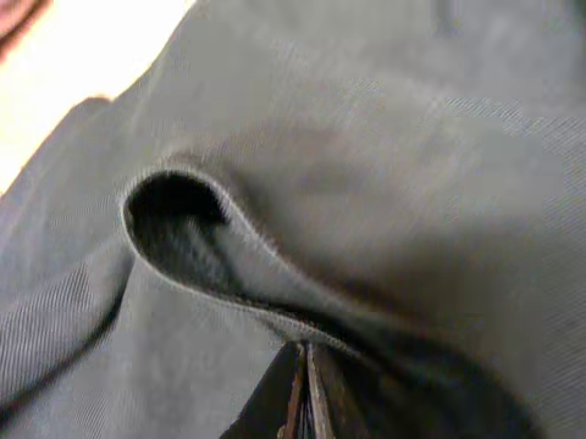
depth excess of point <194, 159> over point <556, 212>: 0.03 metres
larger camera distance point <17, 266> or point <562, 381>: Point <17, 266>
d(point <285, 326>, point <17, 266>): 0.11 metres
sensor-to-point <418, 355> distance: 0.10 metres
